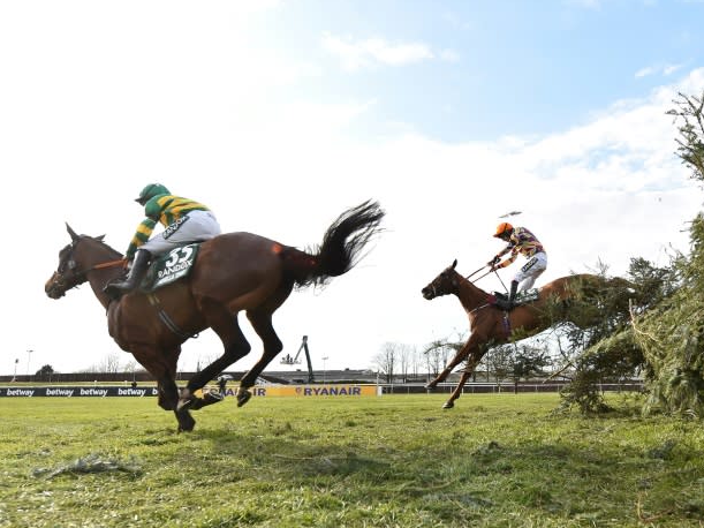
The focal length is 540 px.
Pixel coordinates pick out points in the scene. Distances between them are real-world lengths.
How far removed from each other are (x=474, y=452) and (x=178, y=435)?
3.64m

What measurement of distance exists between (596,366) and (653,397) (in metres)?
3.02

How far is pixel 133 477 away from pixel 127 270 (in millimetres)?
4154

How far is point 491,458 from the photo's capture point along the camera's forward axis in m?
3.89

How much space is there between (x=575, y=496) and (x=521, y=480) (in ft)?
1.17

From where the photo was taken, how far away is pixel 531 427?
20.3ft

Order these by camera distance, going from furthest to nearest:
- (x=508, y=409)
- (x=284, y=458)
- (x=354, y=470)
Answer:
(x=508, y=409) → (x=284, y=458) → (x=354, y=470)

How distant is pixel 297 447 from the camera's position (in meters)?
5.01

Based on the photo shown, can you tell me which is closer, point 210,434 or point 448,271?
point 210,434

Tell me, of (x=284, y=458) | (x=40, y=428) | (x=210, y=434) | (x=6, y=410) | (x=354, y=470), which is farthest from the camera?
(x=6, y=410)

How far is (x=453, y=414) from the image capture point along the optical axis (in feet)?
27.9

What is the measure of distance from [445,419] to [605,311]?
2675 millimetres

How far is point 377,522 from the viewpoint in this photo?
243 centimetres

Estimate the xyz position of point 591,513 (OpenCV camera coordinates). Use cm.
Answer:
(110, 115, 243)

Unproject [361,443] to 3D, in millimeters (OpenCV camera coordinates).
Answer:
(93, 1724, 5214)

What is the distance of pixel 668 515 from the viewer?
2313 mm

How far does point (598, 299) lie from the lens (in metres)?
7.33

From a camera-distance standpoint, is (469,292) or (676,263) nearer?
(676,263)

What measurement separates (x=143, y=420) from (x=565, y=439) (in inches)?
274

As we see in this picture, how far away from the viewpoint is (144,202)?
7.32 meters

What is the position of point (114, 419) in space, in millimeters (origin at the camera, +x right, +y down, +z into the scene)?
(-4152, 2726, 9804)

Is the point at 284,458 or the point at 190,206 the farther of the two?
the point at 190,206

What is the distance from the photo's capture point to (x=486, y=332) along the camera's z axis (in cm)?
898
